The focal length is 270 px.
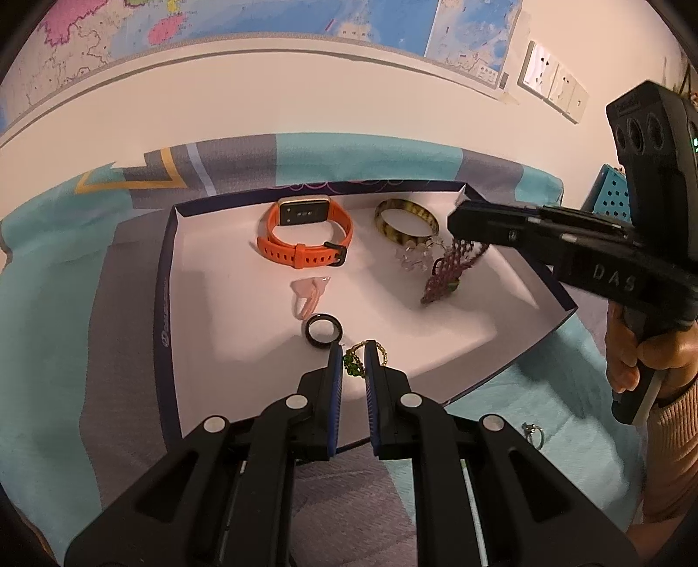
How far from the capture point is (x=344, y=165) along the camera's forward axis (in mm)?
283

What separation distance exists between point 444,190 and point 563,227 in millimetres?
197

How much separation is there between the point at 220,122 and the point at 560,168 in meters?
0.669

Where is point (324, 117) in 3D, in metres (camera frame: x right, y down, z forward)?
(-0.029, -0.178, 0.253)

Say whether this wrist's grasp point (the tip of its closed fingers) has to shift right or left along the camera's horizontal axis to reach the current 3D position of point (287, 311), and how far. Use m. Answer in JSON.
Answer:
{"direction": "left", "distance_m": 0.039}

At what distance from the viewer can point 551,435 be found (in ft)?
0.420

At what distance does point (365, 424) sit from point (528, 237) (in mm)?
124

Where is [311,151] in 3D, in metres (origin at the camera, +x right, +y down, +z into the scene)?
(-0.041, -0.137, 0.258)

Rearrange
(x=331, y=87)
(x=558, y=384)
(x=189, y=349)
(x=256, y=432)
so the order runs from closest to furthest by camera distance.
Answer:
(x=256, y=432), (x=189, y=349), (x=558, y=384), (x=331, y=87)

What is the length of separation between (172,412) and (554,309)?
28.9cm

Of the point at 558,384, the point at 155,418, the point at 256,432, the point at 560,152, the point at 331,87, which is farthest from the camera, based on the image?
the point at 560,152

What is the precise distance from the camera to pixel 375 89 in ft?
0.797

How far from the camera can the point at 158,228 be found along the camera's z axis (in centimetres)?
18.5

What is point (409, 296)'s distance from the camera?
187mm

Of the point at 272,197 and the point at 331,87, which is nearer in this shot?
the point at 272,197

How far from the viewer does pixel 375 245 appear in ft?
0.704

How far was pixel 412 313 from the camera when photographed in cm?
17.8

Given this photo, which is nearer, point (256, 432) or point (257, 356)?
point (256, 432)

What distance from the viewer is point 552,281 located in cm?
19.5

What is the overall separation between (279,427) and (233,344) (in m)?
0.087

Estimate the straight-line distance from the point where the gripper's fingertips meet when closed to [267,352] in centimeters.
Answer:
4.8

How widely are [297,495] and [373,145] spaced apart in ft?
1.058

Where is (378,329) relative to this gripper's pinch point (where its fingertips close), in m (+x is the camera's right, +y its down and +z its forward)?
(0.017, -0.005, 0.035)

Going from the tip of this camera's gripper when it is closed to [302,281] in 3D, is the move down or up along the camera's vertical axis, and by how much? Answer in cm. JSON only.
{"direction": "up", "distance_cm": 3.4}

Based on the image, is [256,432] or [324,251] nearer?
[256,432]

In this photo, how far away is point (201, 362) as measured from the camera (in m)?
0.127

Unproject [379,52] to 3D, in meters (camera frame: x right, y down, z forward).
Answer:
(0.030, -0.244, 0.207)
